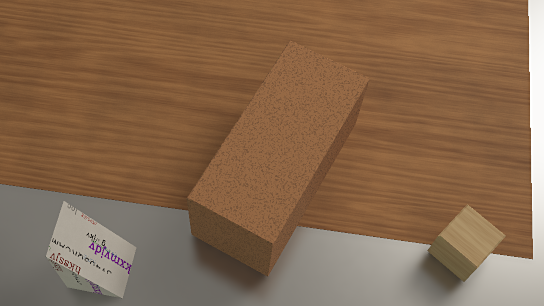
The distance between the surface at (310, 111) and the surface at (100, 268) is 187 millimetres.
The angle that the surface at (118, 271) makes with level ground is 60 degrees.
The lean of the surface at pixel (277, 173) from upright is 90 degrees.
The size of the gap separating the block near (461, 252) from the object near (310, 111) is 95 millimetres.
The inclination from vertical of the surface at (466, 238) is 90 degrees.
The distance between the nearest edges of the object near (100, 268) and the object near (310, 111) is 43 millimetres.
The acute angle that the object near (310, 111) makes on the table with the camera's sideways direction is 61 degrees.
